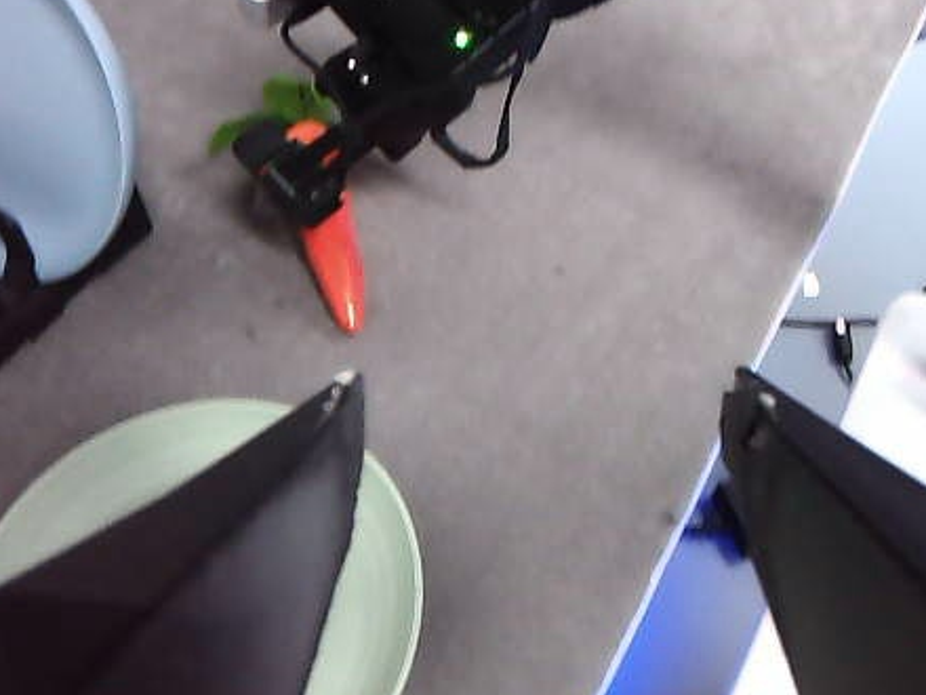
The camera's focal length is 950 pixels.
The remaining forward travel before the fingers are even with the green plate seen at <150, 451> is 292 millimetres.
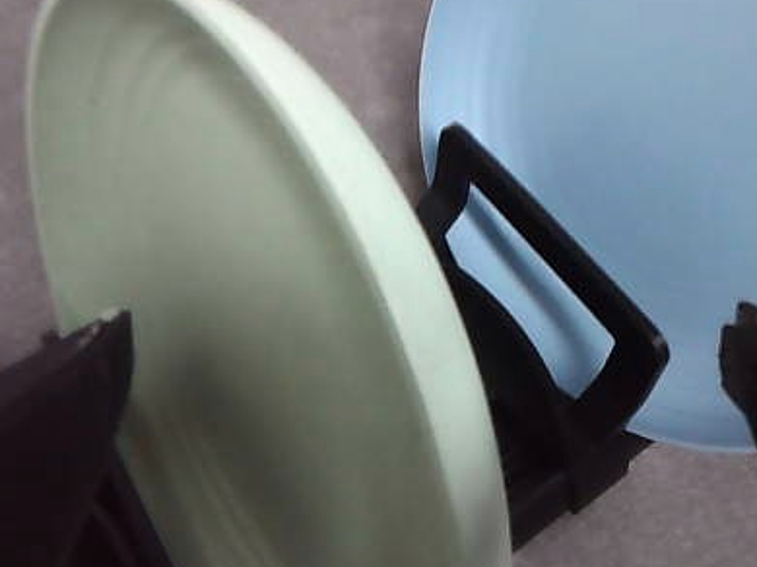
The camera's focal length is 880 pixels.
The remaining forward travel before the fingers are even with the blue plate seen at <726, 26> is 161 millimetres.
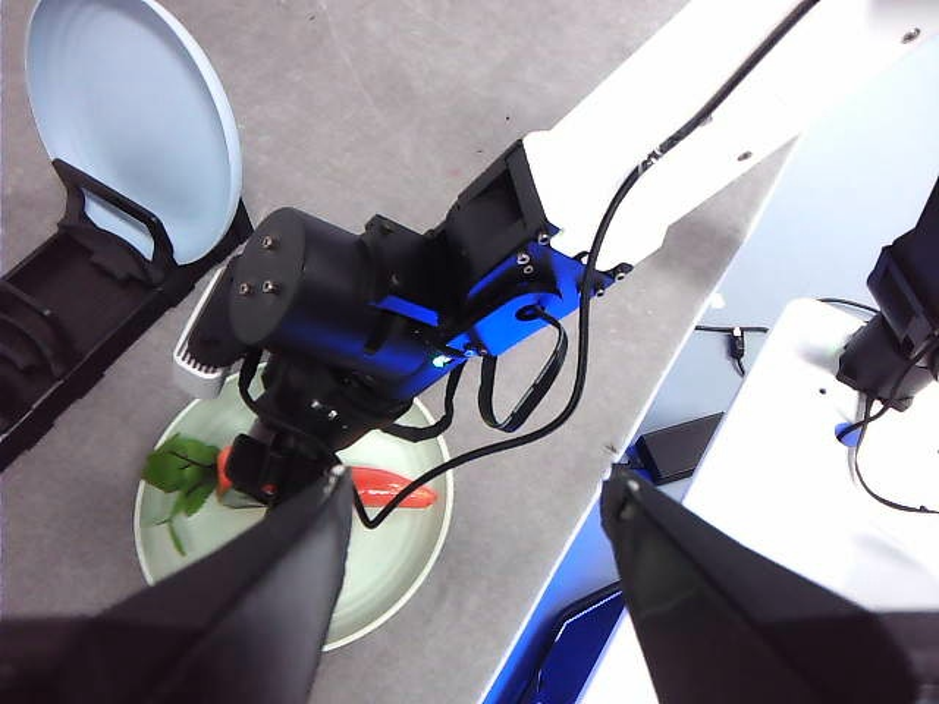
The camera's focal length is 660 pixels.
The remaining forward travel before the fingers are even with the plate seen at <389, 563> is 245 millimetres.
